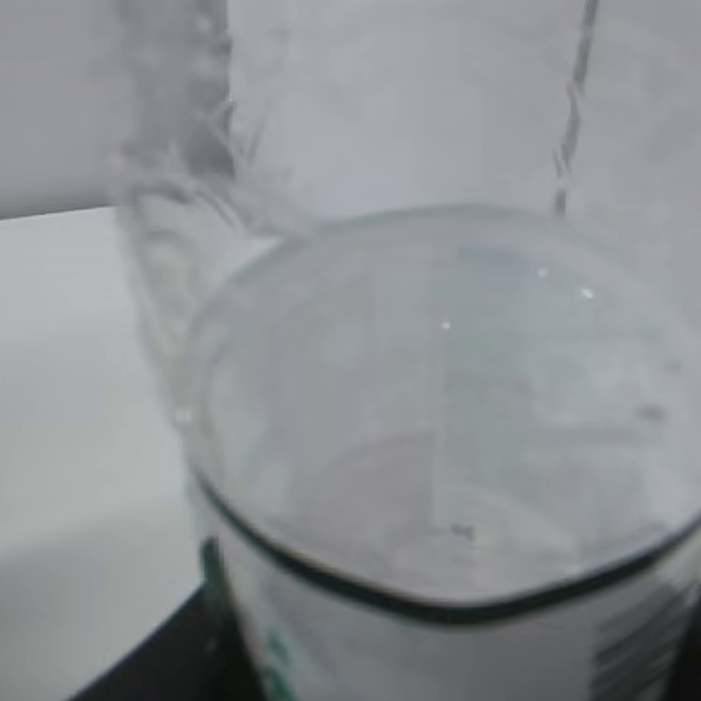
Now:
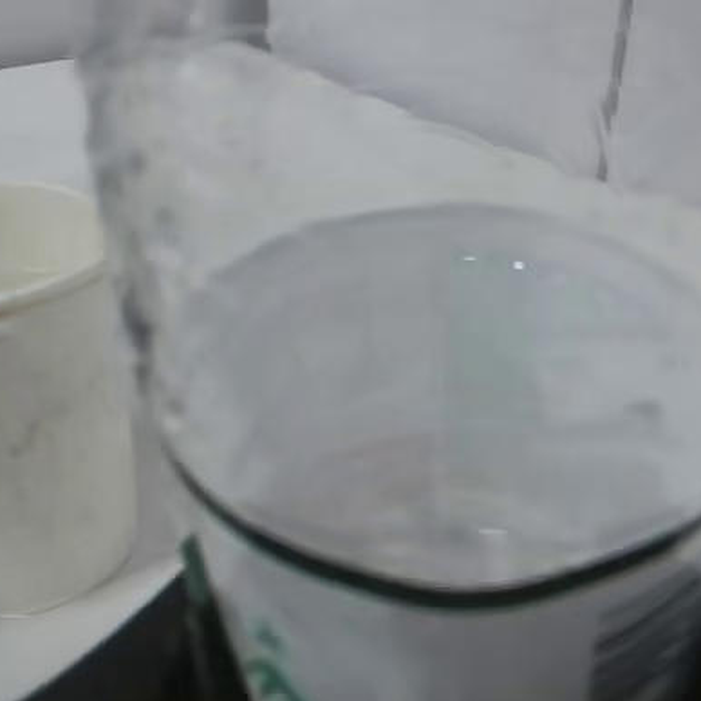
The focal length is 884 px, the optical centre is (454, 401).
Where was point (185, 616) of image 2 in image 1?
on the gripper
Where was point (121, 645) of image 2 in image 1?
on the gripper
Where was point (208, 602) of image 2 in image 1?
on the gripper
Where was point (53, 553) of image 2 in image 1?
out of view
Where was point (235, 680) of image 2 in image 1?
on the gripper
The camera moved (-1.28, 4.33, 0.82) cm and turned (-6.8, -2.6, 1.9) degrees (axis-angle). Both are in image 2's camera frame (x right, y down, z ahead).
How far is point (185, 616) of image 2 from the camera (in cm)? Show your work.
In image 1: it moves with the camera, so can't triangulate
Estimated depth ≈ 9.3 cm
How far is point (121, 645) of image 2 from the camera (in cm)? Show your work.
In image 1: it moves with the camera, so can't triangulate
Estimated depth ≈ 8.8 cm
